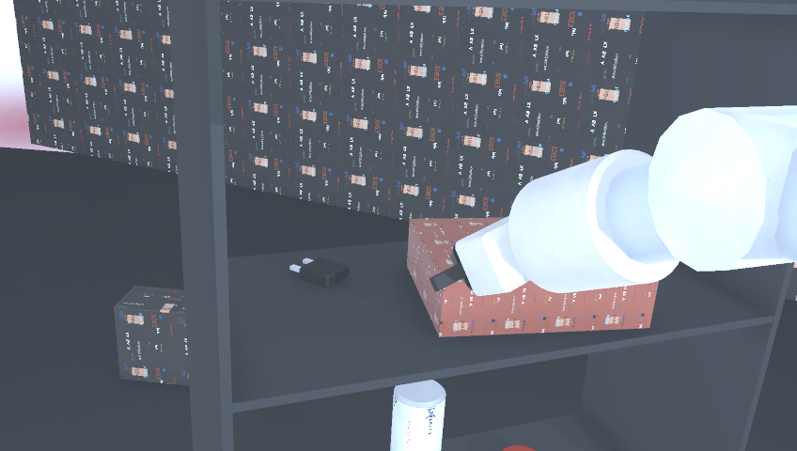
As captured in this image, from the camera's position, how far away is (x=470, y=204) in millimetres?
3485

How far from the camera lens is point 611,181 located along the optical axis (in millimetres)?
363

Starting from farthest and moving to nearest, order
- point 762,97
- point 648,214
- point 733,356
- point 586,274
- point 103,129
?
point 103,129, point 733,356, point 762,97, point 586,274, point 648,214

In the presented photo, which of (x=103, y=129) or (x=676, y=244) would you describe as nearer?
(x=676, y=244)

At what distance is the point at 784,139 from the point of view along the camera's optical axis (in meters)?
0.276

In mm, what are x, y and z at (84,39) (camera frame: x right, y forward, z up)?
(-1747, 4143, 1032)

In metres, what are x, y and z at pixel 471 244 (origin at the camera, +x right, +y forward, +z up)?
(0.041, 0.424, -0.011)

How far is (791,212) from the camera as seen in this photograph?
0.264 m

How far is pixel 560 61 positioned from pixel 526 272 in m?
2.861

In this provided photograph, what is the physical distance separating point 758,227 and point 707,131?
44 mm

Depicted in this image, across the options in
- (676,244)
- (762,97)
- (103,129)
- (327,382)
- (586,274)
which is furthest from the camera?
(103,129)

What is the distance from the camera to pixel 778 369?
2505 mm

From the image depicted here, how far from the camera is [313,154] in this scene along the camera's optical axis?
12.325 ft

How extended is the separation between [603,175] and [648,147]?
24.10 inches

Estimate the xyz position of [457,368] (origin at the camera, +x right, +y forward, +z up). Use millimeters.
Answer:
(51, 646, -124)

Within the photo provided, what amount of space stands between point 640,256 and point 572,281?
0.151ft

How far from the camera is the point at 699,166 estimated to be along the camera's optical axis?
29.7cm

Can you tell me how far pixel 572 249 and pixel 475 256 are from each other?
0.069m

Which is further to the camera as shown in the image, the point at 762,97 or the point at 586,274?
the point at 762,97

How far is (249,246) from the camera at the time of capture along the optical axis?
3249mm

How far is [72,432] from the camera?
2.000 meters

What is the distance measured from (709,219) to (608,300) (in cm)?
42.9
